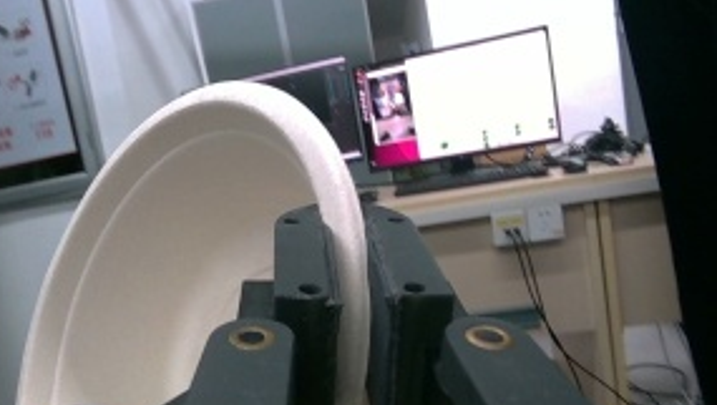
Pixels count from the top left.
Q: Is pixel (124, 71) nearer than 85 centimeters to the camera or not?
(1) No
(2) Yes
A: (1)
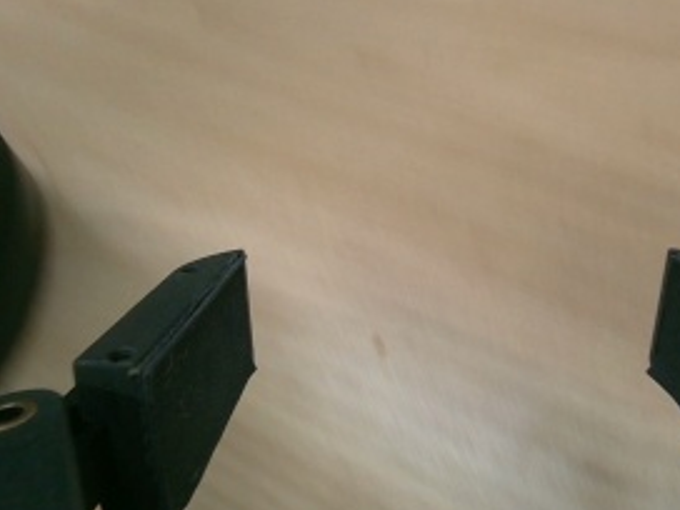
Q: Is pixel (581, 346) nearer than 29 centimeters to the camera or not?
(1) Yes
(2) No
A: (1)
